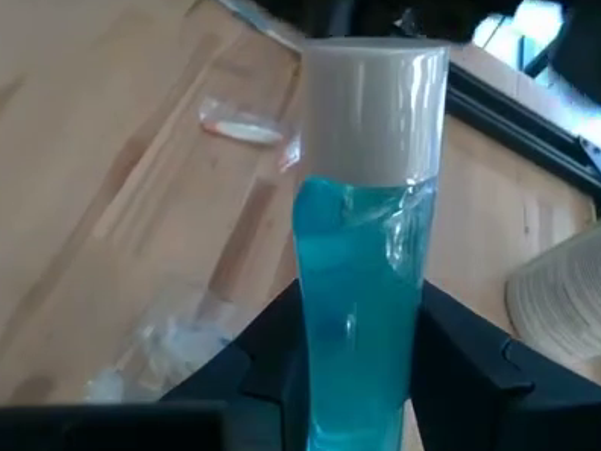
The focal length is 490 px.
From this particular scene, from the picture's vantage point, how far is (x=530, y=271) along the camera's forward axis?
452 mm

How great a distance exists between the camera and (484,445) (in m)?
0.062

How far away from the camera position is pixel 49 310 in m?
0.306

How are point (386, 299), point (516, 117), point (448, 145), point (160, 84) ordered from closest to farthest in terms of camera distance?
point (386, 299) < point (160, 84) < point (448, 145) < point (516, 117)

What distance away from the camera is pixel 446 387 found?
74 mm

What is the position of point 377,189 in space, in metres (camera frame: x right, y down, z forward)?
(0.012, -0.006, 0.075)

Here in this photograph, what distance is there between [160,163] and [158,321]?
0.127m

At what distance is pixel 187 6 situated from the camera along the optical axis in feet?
1.582

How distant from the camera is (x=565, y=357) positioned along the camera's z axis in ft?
1.410

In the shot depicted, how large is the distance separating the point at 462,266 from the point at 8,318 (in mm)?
371

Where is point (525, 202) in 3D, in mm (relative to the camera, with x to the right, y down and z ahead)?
(260, -26, 556)

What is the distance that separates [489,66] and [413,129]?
64.0cm

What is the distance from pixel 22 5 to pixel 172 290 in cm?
27.6

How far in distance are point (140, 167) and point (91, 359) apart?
14.6cm

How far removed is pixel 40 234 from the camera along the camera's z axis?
32.5 cm

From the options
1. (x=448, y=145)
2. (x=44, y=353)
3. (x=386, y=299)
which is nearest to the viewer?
(x=386, y=299)

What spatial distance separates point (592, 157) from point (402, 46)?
2.176 ft

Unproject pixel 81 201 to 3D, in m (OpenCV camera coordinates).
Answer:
(-0.154, -0.017, 0.348)

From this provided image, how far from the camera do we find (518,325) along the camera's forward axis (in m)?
0.448

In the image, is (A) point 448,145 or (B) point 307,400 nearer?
(B) point 307,400

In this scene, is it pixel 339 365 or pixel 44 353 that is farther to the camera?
pixel 44 353

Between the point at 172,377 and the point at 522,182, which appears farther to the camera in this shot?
the point at 522,182

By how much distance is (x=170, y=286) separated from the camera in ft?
1.131
